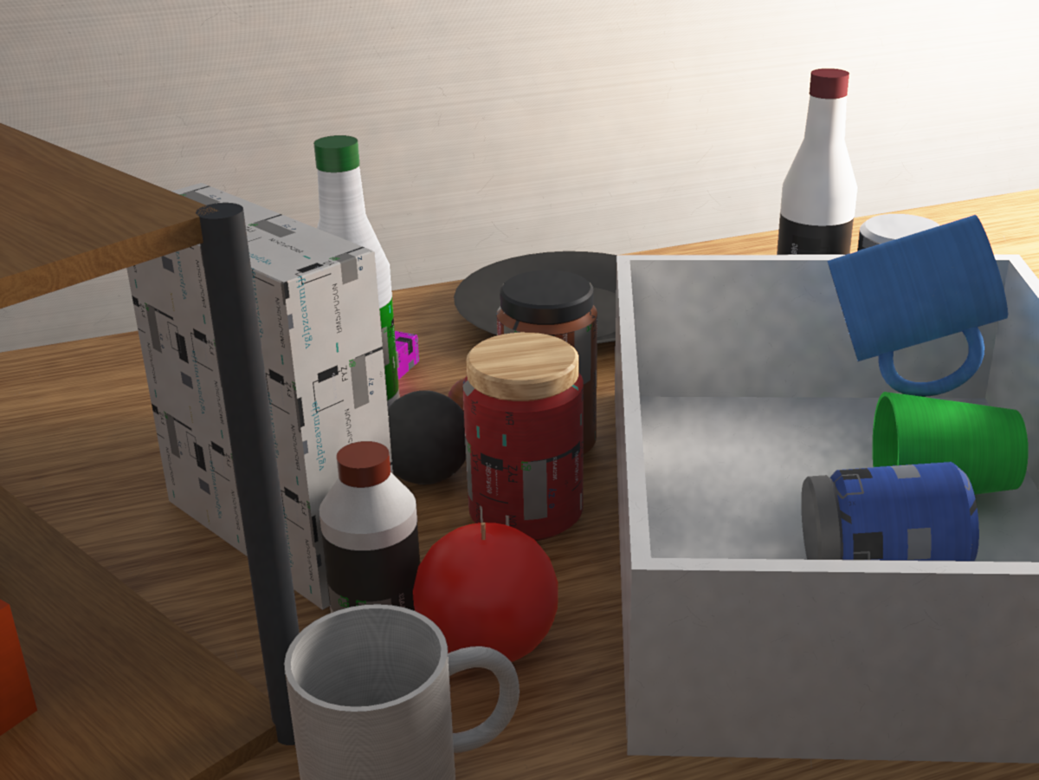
**Question:** From this vantage point, how far off is the jar at [525, 433]?
**Answer:** I'd estimate 79.0 cm.

**Question:** camera to the mug at [921, 297] distance pls
**Answer:** Somewhere near 82.4 cm.

**Question:** How far is the surface at [1014, 592] from the jar at [525, 433]?
**Answer:** They're about 30.8 cm apart.

**Question:** Between the mug at [921, 297] and the cup at [952, 438], how far is it?
**Answer:** That's roughly 9.4 cm.

**Question:** I'd like the distance from the camera to the surface at [592, 448].
**Answer:** Approximately 94.1 cm.

